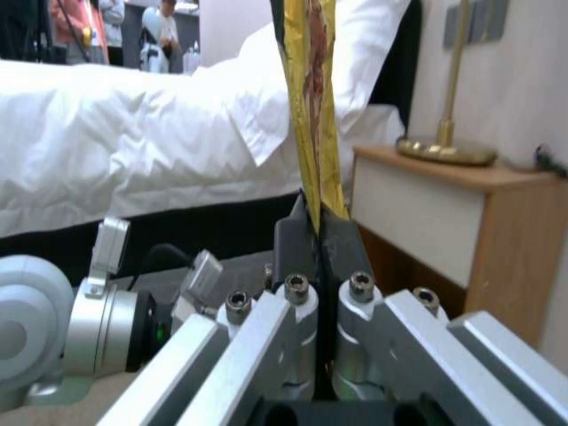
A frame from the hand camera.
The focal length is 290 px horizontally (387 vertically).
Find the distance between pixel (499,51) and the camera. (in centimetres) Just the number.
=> 78.4
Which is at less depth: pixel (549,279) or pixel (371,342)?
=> pixel (371,342)
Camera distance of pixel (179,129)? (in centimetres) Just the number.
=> 65.5
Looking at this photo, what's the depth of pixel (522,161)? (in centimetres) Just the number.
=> 74.8
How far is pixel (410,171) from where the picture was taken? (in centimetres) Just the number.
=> 66.5
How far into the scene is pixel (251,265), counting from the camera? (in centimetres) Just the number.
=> 84.4
